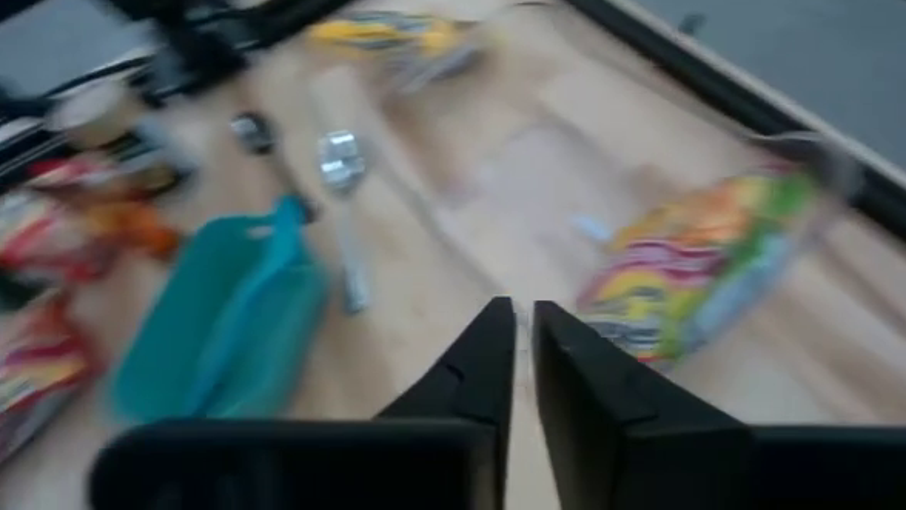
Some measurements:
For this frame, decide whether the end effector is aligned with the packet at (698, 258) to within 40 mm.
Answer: no
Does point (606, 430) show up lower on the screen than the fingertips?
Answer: Yes.
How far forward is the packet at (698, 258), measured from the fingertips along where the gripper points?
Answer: It's 110 mm.
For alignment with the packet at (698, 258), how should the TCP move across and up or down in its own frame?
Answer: You'd move 88 mm right and 32 mm down.
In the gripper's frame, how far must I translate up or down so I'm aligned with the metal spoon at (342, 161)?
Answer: You'd move 40 mm down.
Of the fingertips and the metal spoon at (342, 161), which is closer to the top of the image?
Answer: The metal spoon at (342, 161) is nearer the top of the image than the fingertips.
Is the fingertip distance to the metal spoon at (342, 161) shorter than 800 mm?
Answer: yes
